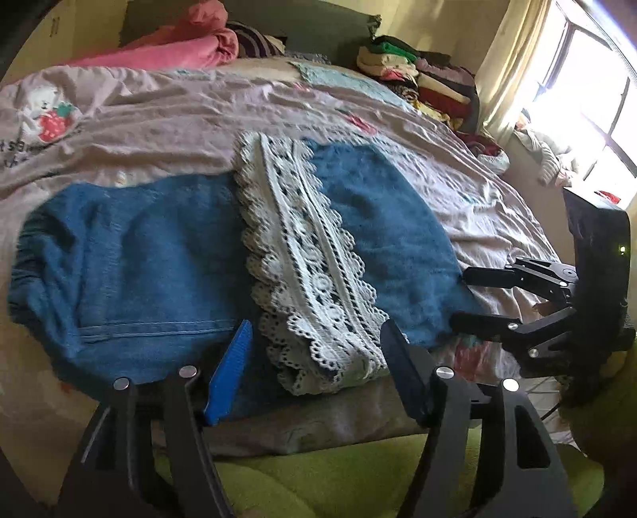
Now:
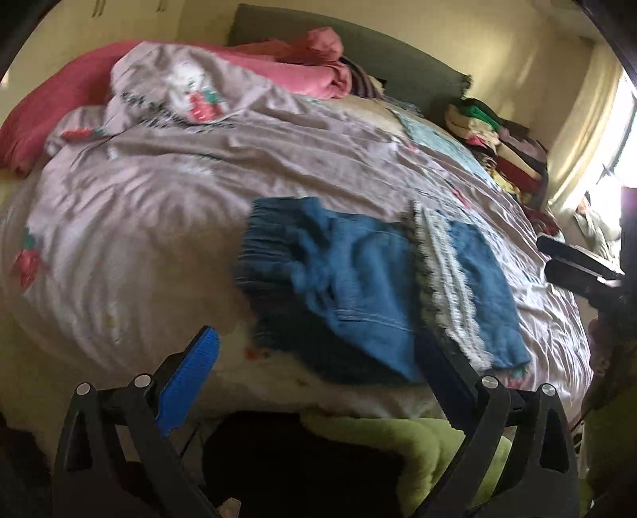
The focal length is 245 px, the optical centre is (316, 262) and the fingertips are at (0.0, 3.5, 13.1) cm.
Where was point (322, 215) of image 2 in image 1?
[76, 204]
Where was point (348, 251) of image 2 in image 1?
[115, 237]
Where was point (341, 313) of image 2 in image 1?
[84, 333]
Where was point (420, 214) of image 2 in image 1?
[252, 146]
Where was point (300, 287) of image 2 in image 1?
[37, 311]
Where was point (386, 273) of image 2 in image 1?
[181, 248]
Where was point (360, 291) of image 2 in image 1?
[119, 291]
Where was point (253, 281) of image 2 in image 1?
[18, 315]
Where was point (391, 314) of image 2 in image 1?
[175, 313]
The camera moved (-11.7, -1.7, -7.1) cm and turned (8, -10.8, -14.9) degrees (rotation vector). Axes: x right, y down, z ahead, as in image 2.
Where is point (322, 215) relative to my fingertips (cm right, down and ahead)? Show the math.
Same point in image 1: (76, 204)
Lens distortion: too large to triangulate
Depth ~ 18.4 cm
Right of the camera = (x - centre x) * depth / focal length = (322 - 316) * 18.4 / 245 = 0.5 cm
Down from the camera = (y - centre y) * depth / focal length = (215 - 262) * 18.4 / 245 = -3.5 cm
From the fingertips = (right, down, depth) - fingertips = (0.5, -3.5, 18.4) - (0.0, 3.5, 13.1) = (0.5, -7.0, 5.3) cm
Would the fingertips close on that exact spot? no
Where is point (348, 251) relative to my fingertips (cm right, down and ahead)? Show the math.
Same point in image 1: (115, 237)
Lens distortion: too large to triangulate
Depth ~ 20.5 cm
Right of the camera = (x - centre x) * depth / focal length = (348 - 316) * 20.5 / 245 = 2.7 cm
Down from the camera = (y - centre y) * depth / focal length = (251 - 262) * 20.5 / 245 = -0.9 cm
From the fingertips = (right, down, depth) - fingertips = (2.7, -0.9, 20.5) - (0.0, 3.5, 13.1) = (2.7, -4.4, 7.4) cm
Would the fingertips close on that exact spot? no
